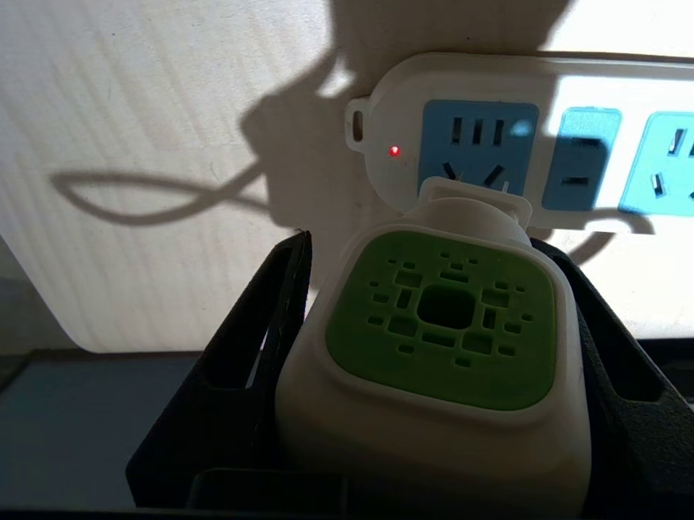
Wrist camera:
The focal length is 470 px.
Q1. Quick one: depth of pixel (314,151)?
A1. About 20.3 centimeters

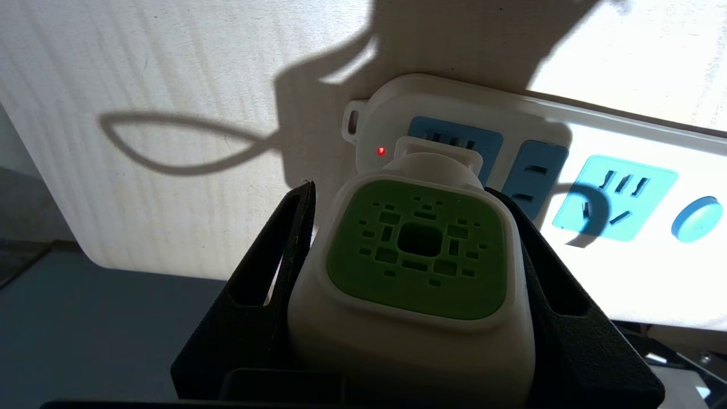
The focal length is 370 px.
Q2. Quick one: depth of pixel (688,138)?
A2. About 15.2 centimeters

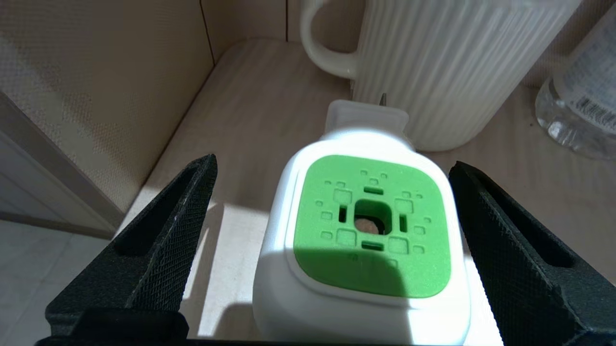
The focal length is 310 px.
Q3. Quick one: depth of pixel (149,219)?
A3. About 8.5 centimeters

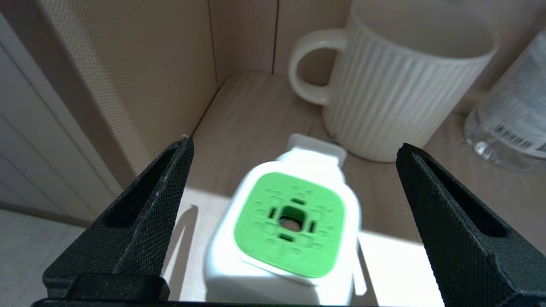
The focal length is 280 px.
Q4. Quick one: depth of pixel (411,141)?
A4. About 20.5 centimeters

